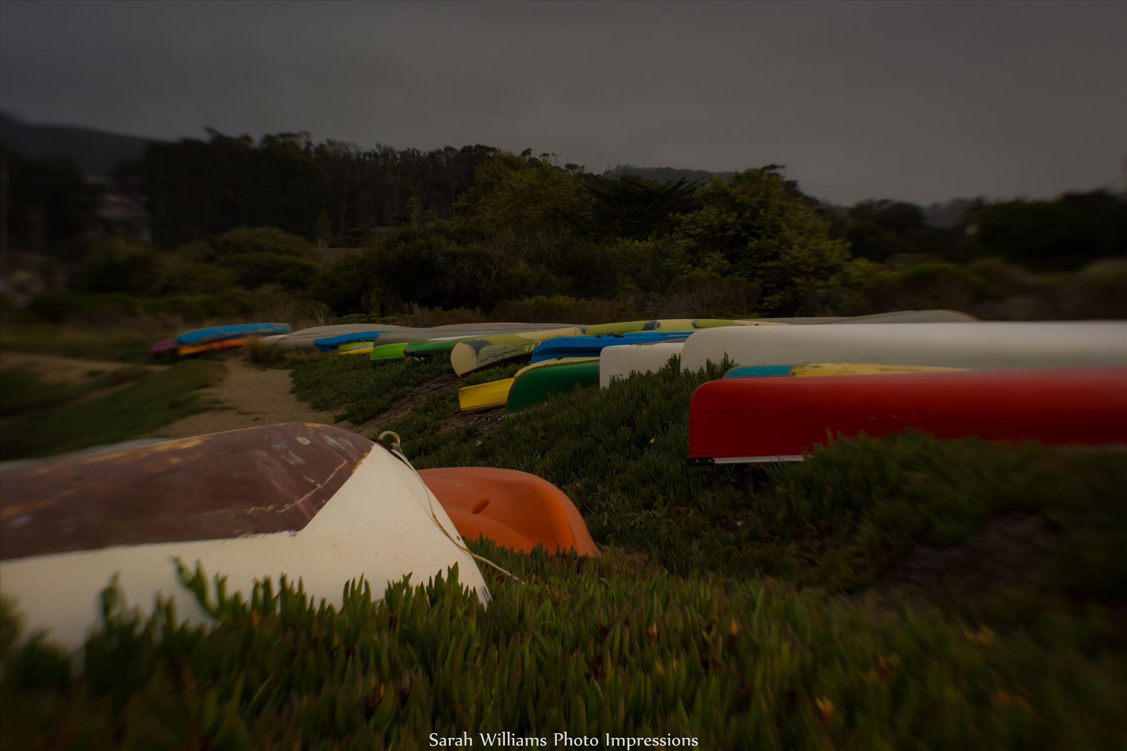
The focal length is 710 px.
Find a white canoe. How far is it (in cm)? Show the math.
Pixel: (662, 351)
Edge pixels: (599, 364), (974, 317)
Size in the image = √((974 - 599)² + (364 - 317)²) = 378 px
Physical size ≈ 228.6 cm
Distance = focal length × physical size / size in the image = 710 × 228.6 / 378 = 429.4 cm
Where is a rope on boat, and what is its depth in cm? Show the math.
Pixel: (429, 501)
Edge pixels: (380, 433), (522, 583)
Size in the image = √((522 - 380)² + (583 - 433)²) = 207 px
Physical size ≈ 55.9 cm
Distance = focal length × physical size / size in the image = 710 × 55.9 / 207 = 191.7 cm
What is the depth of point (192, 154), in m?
1.275
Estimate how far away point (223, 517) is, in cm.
128.4
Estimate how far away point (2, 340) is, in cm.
99.1
